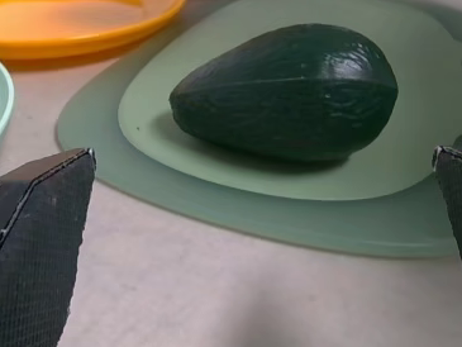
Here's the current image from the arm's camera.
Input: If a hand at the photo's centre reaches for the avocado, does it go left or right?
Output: Right
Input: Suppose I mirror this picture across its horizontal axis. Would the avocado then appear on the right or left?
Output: Right
